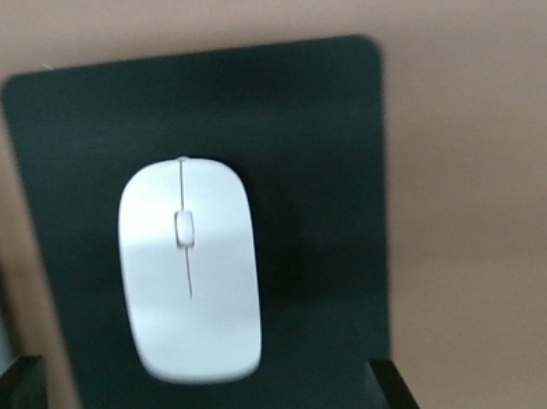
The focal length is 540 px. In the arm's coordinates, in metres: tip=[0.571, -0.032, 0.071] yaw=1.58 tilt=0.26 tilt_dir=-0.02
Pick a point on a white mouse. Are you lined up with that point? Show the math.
White mouse: pixel (185, 220)
Where the gripper would land: (219, 236)
Error right in the image ≈ -0.015 m
Error up in the image ≈ 0.008 m
Image right, in the arm's axes = (cos(yaw), sin(yaw)) = (cos(1.58), sin(1.58)) = (-0.009, 1.000)
Image up, in the arm's axes = (-sin(yaw), cos(yaw)) = (-1.000, -0.009)
Move = error right × image right + error up × image up = -0.015 × (-0.009, 1.000) + 0.008 × (-1.000, -0.009) = (-0.008, -0.015) m
Goal = tip + move = (0.571, -0.032) + (-0.008, -0.015) = (0.563, -0.047) m
Distance to move = √((-0.008)² + (-0.015)²) = 0.017 m
Lined up (within 0.02 m)? 0.017 < 0.02, so yes
